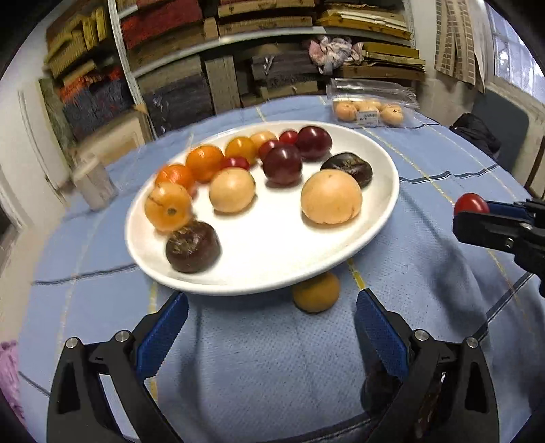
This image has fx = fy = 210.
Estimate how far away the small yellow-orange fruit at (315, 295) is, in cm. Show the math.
Actual span ≈ 2.9 cm
Edges: (294, 304), (340, 285)
Span in the image = √((340 − 294)² + (304 − 285)²) = 50 px
Distance from the camera = focal length × actual span / span in the image = 210 × 2.9 / 50 = 12.2 cm
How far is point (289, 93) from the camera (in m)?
1.041
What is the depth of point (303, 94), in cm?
105.6
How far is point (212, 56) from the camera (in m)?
0.847
